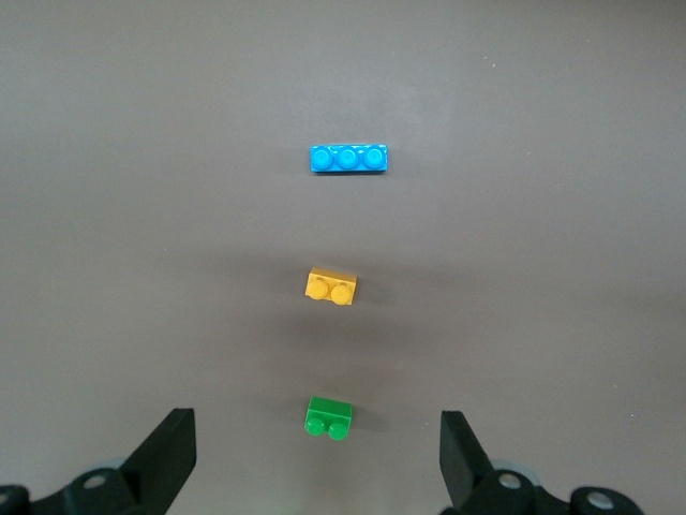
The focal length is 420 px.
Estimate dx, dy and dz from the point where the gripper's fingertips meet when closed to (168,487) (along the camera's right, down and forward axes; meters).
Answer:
(-0.045, 0.008, -0.036)

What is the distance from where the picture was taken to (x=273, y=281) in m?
0.58

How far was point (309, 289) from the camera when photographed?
1.774 feet

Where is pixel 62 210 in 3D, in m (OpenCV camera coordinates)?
(-0.393, -0.071, 0.570)

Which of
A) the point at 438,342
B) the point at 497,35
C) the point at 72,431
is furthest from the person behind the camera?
the point at 72,431

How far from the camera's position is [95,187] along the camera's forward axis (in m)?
0.56

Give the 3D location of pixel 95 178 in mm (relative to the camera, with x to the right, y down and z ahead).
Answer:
(-340, -113, 560)

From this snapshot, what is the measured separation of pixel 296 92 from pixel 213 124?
0.12 meters

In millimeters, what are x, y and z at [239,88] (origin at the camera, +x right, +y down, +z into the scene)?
(-137, -222, 530)

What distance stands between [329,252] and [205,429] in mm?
338

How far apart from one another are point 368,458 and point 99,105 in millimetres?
628

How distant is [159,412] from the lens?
2.069 feet

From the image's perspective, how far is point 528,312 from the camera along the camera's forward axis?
0.58m

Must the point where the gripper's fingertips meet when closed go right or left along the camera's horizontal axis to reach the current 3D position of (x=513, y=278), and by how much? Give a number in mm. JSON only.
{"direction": "right", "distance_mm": 242}

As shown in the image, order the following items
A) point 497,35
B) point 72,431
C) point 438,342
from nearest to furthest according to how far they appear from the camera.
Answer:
point 497,35 → point 438,342 → point 72,431

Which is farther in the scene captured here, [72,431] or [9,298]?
[72,431]

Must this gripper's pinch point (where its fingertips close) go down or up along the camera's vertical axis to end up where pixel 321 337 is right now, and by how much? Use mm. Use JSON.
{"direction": "down", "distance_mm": 46}

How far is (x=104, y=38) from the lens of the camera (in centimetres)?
52.2

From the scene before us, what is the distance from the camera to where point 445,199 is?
552mm

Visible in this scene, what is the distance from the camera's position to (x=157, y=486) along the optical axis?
0.12m

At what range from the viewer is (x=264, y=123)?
0.54 metres

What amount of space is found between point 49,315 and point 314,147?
0.46 meters

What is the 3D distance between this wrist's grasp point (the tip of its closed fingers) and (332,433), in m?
0.45

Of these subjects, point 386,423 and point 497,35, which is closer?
point 497,35

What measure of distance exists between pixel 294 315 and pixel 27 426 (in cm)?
46.2

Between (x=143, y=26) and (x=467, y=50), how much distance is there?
1.339 ft
